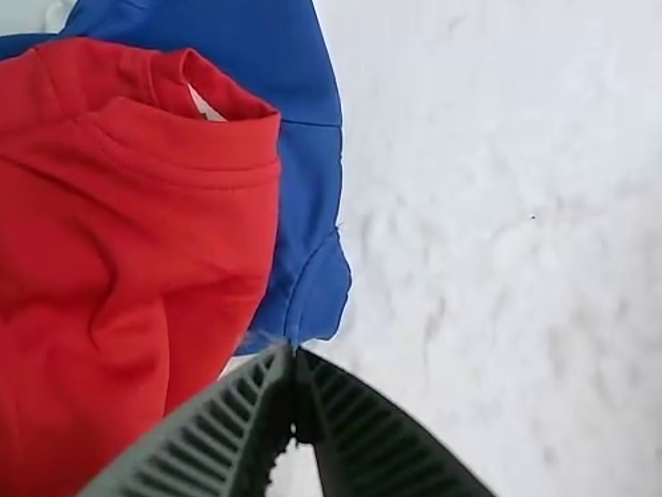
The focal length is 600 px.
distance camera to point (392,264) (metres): 0.292
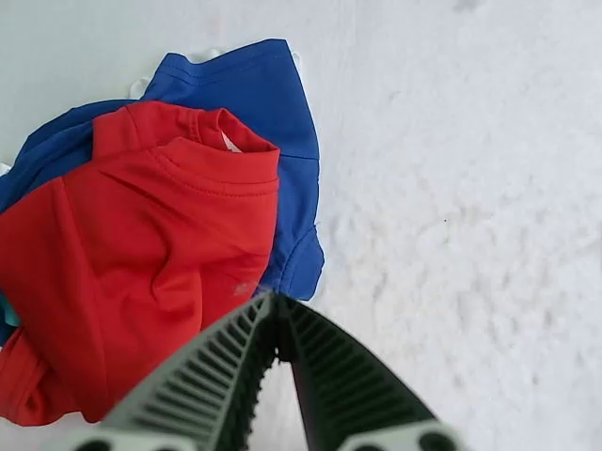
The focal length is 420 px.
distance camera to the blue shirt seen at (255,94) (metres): 0.306
